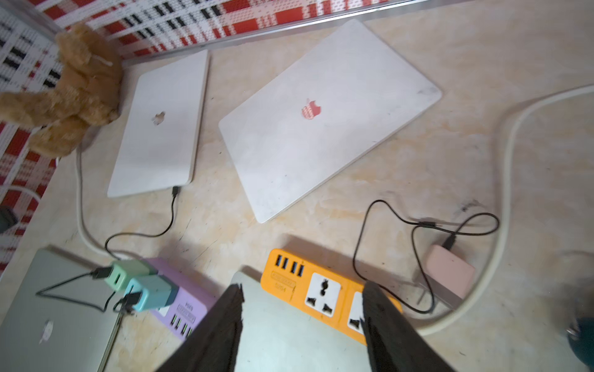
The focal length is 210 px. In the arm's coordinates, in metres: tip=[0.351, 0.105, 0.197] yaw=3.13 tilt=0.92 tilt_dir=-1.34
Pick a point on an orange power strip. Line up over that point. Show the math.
Orange power strip: at (289, 276)
Spot straight below the gripper: (340, 290)
Error right in the image ≈ -0.060 m
Error up in the image ≈ 0.012 m
Image right, in the arm's axes = (cos(yaw), sin(yaw)) = (cos(3.13), sin(3.13)) = (-1.000, 0.012)
Image up, in the arm's axes = (-sin(yaw), cos(yaw)) = (-0.012, -1.000)
Move = error right × image right + error up × image up = -0.060 × (-1.000, 0.012) + 0.012 × (-0.012, -1.000) = (0.060, -0.013) m
Goal = tip + move = (0.351, 0.105) + (0.060, -0.013) = (0.411, 0.092) m
Distance to move = √(0.060² + (-0.013)²) = 0.061 m
Lined up before the move (within 0.02 m)? 0.061 ≥ 0.02, so no
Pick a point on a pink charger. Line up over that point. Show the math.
Pink charger: at (449, 273)
Spot straight below the gripper: (340, 290)
Error right in the image ≈ 0.111 m
Error up in the image ≈ 0.016 m
Image right, in the arm's axes = (cos(yaw), sin(yaw)) = (cos(3.13), sin(3.13)) = (-1.000, 0.012)
Image up, in the arm's axes = (-sin(yaw), cos(yaw)) = (-0.012, -1.000)
Move = error right × image right + error up × image up = 0.111 × (-1.000, 0.012) + 0.016 × (-0.012, -1.000) = (-0.111, -0.015) m
Goal = tip + move = (0.351, 0.105) + (-0.111, -0.015) = (0.240, 0.090) m
Distance to move = √((-0.111)² + (-0.015)²) = 0.112 m
Lined up before the move (within 0.02 m)? 0.112 ≥ 0.02, so no
